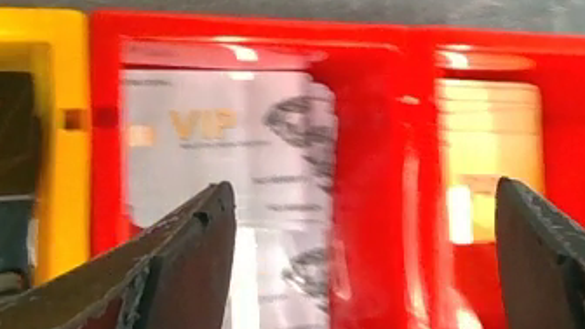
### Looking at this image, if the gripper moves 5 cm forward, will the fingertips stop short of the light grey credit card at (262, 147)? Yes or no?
Yes

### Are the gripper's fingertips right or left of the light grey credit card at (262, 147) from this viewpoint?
right

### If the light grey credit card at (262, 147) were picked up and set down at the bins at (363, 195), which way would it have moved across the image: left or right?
right

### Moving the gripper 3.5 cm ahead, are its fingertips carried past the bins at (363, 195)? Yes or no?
No

